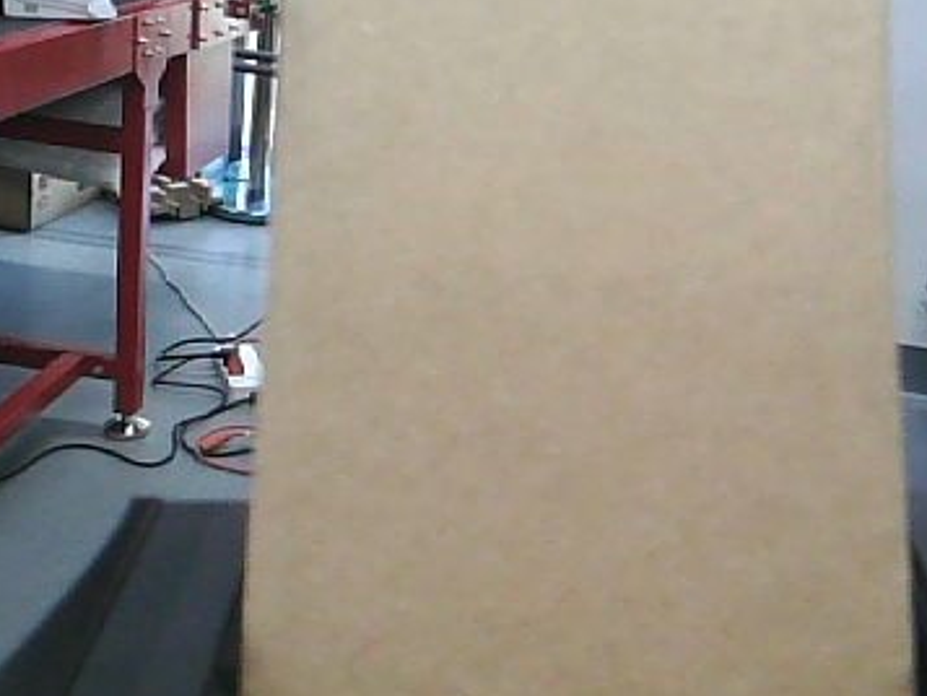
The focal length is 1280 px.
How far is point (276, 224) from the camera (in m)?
0.087
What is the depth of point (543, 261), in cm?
8.7
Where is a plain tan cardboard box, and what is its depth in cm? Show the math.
Position in the image: (575, 245)
Endpoints: (273, 270), (889, 270)
Size in the image = 889 - 273 = 616 px
Physical size: about 4.2 cm
Distance = focal length * physical size / size in the image = 1280 * 4.2 / 616 = 8.7 cm
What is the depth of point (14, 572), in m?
1.909
